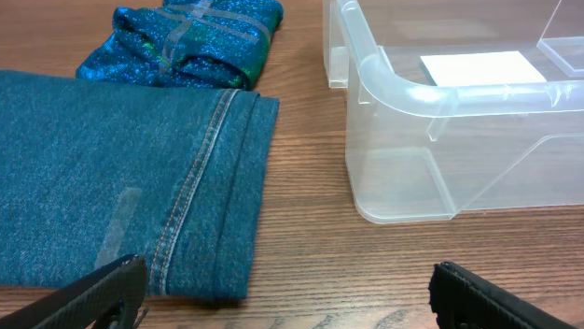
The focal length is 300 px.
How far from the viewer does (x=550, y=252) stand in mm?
215

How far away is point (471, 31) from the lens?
1.216 feet

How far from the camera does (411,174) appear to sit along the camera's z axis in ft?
0.620

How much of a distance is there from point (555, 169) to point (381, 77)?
0.145 m

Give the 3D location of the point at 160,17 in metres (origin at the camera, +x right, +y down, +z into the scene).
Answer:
(-0.156, -0.174, 0.357)

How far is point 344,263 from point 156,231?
13.2cm

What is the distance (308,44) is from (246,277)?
316mm

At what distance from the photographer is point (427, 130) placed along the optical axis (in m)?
0.158

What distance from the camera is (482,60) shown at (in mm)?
368

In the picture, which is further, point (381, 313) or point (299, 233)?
point (299, 233)

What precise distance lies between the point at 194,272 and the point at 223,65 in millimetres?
221

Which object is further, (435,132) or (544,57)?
(544,57)

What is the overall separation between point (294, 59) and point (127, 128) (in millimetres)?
212

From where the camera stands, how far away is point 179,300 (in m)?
0.199

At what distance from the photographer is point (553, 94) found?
0.410ft

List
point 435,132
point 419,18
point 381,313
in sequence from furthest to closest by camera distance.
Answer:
point 419,18, point 381,313, point 435,132

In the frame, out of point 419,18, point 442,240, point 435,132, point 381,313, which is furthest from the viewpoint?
point 419,18

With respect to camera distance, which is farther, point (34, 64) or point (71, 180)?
point (34, 64)

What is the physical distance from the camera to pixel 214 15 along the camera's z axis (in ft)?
1.238

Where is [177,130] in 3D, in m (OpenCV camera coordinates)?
(-0.101, -0.030, 0.269)

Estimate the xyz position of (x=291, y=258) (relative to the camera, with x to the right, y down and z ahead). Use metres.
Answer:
(0.000, 0.067, 0.217)

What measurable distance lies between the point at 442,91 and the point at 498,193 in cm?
13.2

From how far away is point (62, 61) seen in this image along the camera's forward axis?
0.386 m
